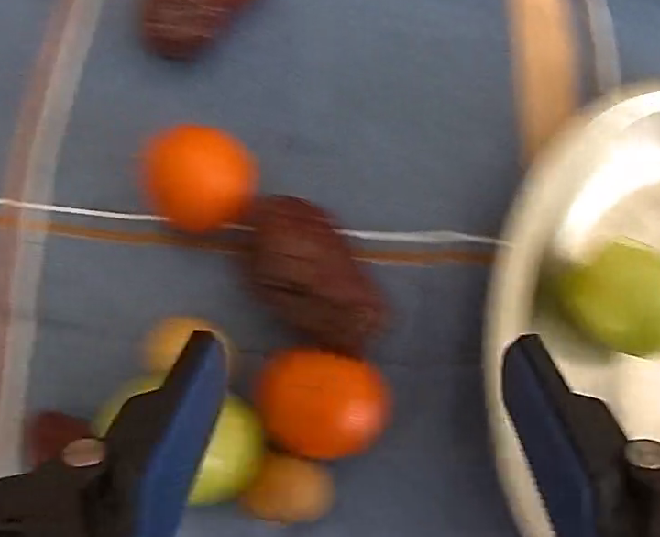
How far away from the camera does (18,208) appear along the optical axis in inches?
7.56

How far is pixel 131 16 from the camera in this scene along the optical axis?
0.699 feet

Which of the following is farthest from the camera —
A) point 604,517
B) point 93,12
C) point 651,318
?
point 93,12

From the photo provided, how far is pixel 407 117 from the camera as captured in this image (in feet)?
0.702

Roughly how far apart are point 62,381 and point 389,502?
0.120m

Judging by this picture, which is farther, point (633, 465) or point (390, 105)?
point (390, 105)

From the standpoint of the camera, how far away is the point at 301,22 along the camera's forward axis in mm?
218

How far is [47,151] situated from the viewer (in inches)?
7.80

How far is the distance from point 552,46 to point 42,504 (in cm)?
24.9

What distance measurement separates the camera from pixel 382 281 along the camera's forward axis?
0.200 m

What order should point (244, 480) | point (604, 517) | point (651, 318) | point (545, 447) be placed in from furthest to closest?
point (651, 318) → point (244, 480) → point (545, 447) → point (604, 517)

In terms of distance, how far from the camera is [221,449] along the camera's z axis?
14.6 centimetres

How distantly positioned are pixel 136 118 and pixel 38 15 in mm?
77

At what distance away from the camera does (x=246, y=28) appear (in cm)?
21.6

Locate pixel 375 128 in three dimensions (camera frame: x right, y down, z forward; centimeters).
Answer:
(1.7, -5.4, 21.2)

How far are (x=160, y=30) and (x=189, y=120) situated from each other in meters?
0.037

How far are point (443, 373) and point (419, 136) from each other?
0.297 feet

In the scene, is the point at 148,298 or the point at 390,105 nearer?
the point at 148,298

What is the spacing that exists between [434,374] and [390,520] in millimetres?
55

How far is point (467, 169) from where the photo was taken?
0.696 ft

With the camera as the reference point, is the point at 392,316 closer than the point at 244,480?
No

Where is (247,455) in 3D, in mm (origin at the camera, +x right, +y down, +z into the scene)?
(-24, 54, 154)

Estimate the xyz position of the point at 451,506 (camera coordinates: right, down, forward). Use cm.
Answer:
(4.2, 8.6, 18.5)
